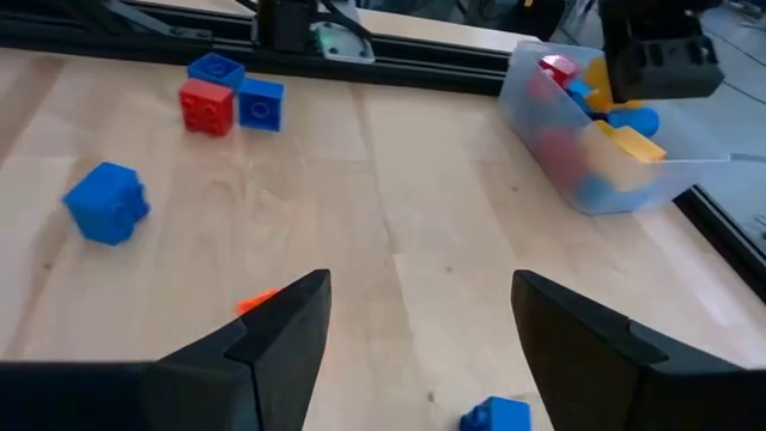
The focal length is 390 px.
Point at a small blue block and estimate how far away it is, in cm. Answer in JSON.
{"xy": [642, 119], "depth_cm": 34.4}
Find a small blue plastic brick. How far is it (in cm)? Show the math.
Position in the image: (104, 202)
Edge pixels: (81, 232), (137, 176)
Apparent span = √((137 - 81)² + (232 - 176)²) = 79 px
Actual span ≈ 4.1 cm
Distance = focal length × actual span / apparent span = 390 × 4.1 / 79 = 20.2 cm
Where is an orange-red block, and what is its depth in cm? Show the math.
Position in the image: (206, 97)
Edge pixels: (182, 107), (232, 107)
Apparent span = 232 - 182 = 50 px
Actual span ≈ 3.4 cm
Distance = focal length × actual span / apparent span = 390 × 3.4 / 50 = 26.5 cm
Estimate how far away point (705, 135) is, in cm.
33.4
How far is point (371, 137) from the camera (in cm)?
33.8
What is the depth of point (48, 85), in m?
0.29
